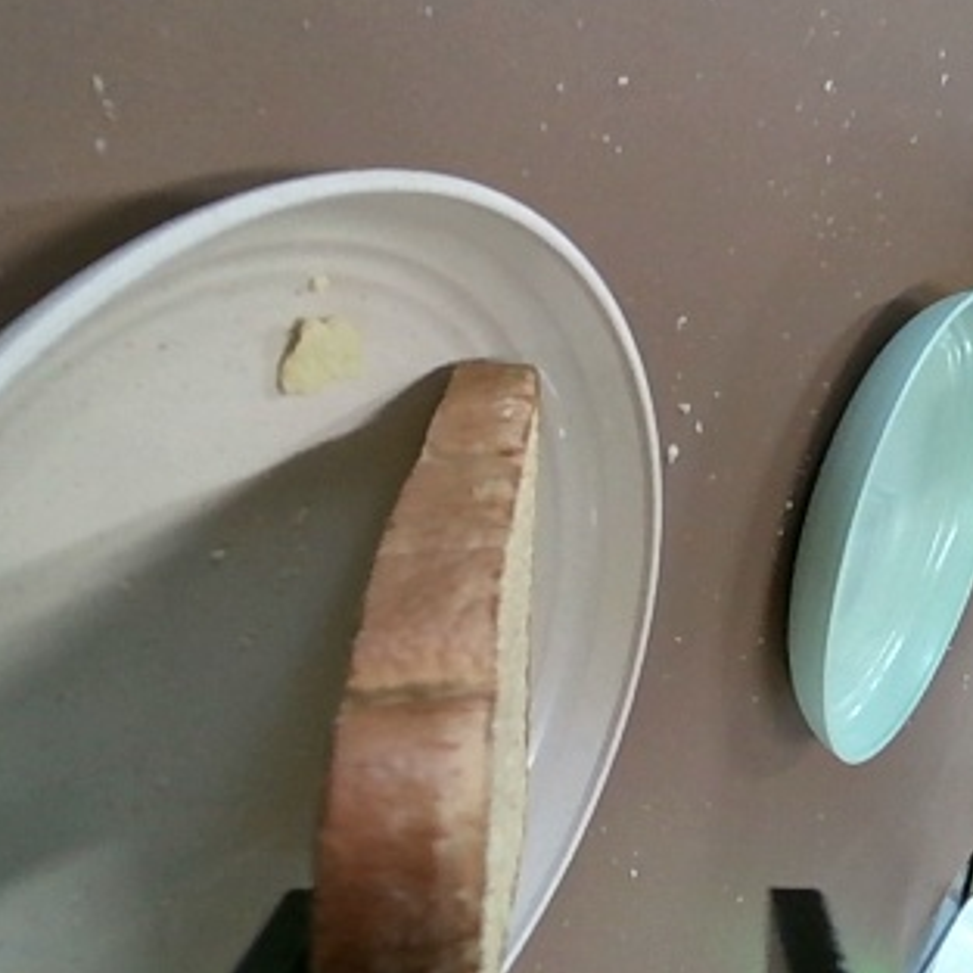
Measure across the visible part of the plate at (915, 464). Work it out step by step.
Actual size ≈ 18.2 cm
Edges: (831, 746), (966, 294)
Size in the image = √((966 - 831)² + (746 - 294)²) = 472 px
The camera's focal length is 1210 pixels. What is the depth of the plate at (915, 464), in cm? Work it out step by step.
Depth = focal length × actual size / size in the image = 1210 × 18.2 / 472 = 46.7 cm
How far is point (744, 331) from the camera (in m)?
0.358
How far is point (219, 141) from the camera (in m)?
0.186
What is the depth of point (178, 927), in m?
0.214
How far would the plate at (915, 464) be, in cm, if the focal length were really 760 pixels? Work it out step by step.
Depth = focal length × actual size / size in the image = 760 × 18.2 / 472 = 29.3 cm
